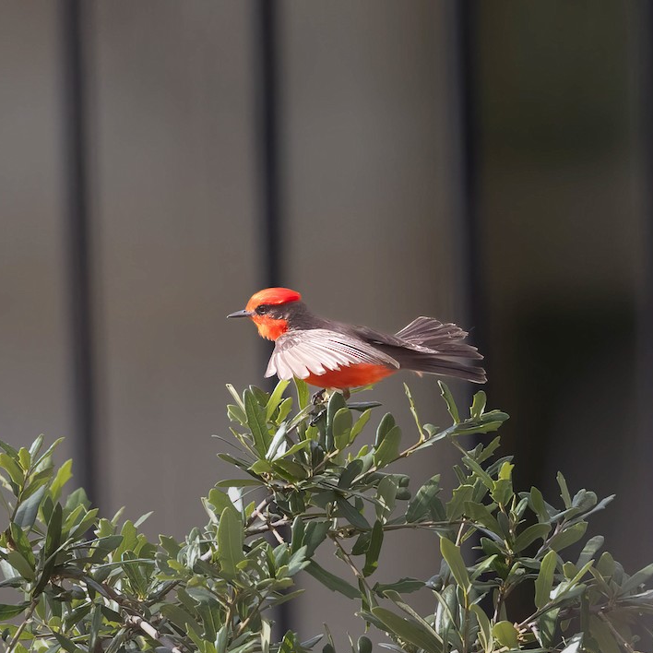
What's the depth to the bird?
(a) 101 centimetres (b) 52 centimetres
b
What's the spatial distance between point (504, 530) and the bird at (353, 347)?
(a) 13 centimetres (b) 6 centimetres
a
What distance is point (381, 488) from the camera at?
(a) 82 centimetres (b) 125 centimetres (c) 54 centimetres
c
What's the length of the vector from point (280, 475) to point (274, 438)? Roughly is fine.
2 centimetres.
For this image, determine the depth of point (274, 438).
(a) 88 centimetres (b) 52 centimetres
b
